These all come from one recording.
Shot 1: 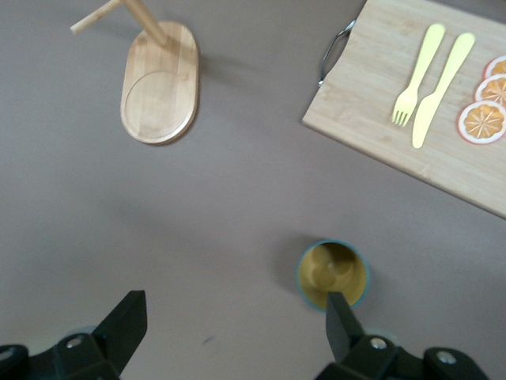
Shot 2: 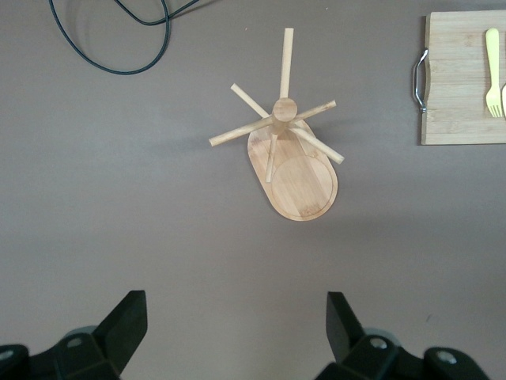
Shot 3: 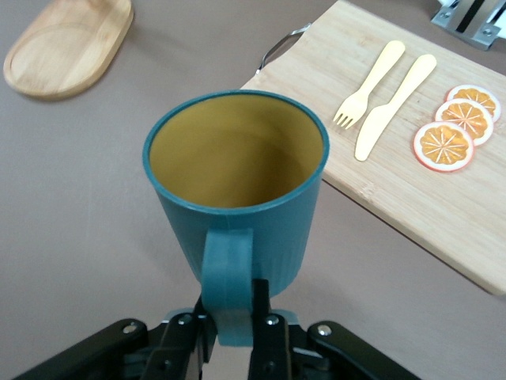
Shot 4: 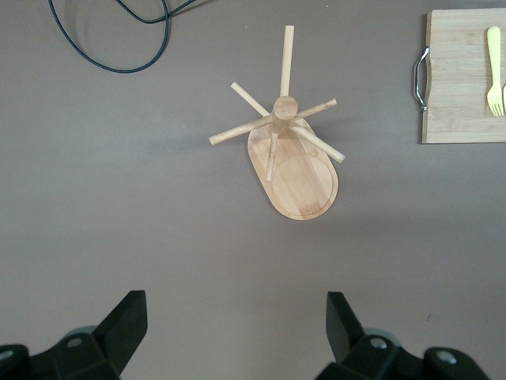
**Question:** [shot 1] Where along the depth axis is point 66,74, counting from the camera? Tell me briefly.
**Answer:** 57.2 cm, roughly.

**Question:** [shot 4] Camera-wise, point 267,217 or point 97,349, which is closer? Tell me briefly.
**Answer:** Point 97,349 is closer.

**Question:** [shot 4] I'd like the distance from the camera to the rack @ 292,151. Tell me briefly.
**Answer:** I'd estimate 58.5 cm.

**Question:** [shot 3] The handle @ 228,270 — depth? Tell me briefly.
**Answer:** The handle @ 228,270 sits about 10.7 cm away.

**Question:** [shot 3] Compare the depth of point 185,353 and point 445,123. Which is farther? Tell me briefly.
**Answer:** Farther: point 445,123

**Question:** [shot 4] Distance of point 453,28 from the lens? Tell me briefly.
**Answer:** It's about 55.3 cm away.

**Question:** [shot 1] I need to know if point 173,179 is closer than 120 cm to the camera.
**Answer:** yes

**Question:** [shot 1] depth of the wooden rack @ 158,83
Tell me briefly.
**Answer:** I'd say 51.9 cm.

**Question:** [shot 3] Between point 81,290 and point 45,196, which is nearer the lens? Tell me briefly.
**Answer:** The nearer one is point 81,290.

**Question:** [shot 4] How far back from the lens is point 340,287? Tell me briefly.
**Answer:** 62.7 cm, roughly.

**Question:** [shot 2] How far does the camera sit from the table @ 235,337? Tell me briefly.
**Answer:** 64.2 cm or so.

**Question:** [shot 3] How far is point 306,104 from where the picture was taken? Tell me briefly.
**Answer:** It's about 34.8 cm away.

